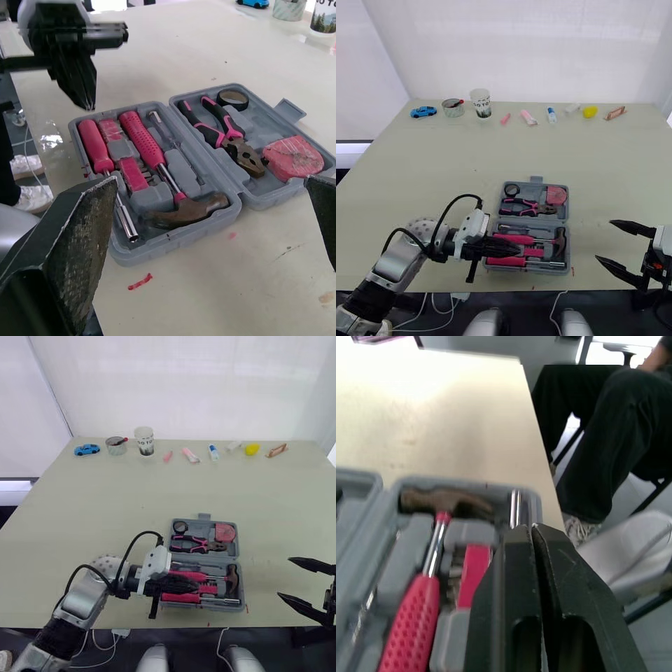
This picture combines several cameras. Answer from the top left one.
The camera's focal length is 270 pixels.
How far into the scene is the hammer near x=189, y=207, counting from the camera (m)? Around 0.241 m.
How far off is pixel x=178, y=291 from whoever took this picture (m)? It's about 0.210 m away.
How far off is the hammer near x=189, y=207 from pixel x=168, y=321 (m)? approx 0.090 m
Work out which of pixel x=251, y=311 and pixel x=190, y=201 is closer to the camera. It's pixel x=251, y=311.
How far back from the lens is pixel x=150, y=320 (m)? Around 0.196 m.
If you measured from the camera, would pixel x=308, y=151 or pixel x=168, y=321 be closer? Pixel x=168, y=321 is nearer.
Measure pixel x=178, y=291 to pixel x=251, y=311, straight line. In m, please. Looks like 0.057 m.
What is the depth value of pixel x=106, y=241 (m)? Around 0.090 m.
